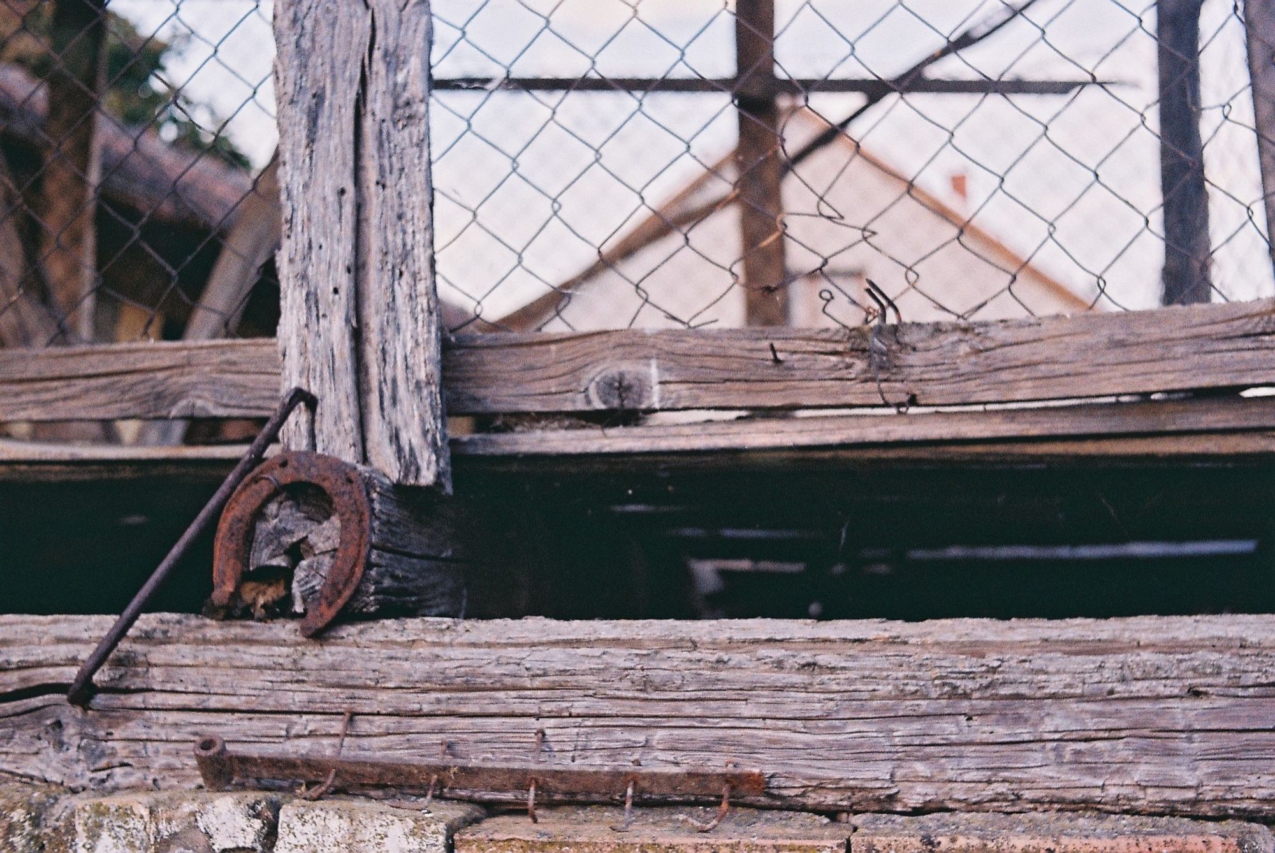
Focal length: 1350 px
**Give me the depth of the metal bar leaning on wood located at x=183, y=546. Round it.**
106 centimetres

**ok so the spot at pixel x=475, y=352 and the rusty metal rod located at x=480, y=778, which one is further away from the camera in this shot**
the spot at pixel x=475, y=352

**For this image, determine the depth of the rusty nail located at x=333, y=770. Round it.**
101 centimetres

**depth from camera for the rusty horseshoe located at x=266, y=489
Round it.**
105 centimetres

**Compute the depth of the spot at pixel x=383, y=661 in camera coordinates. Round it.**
104 centimetres

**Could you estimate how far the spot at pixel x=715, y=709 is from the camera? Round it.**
100 centimetres

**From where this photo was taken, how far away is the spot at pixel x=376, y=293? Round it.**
110 centimetres

